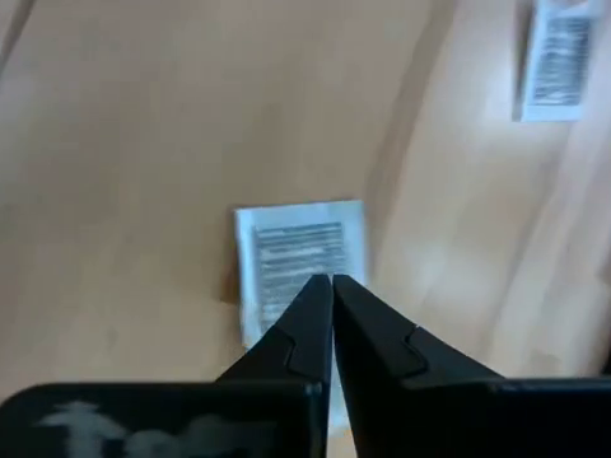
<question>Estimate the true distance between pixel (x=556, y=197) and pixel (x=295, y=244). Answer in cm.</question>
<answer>15.9</answer>
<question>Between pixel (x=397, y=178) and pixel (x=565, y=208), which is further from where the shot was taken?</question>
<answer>pixel (x=565, y=208)</answer>
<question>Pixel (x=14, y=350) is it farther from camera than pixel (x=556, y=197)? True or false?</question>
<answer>false</answer>
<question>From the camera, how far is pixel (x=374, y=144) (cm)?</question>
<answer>16.1</answer>
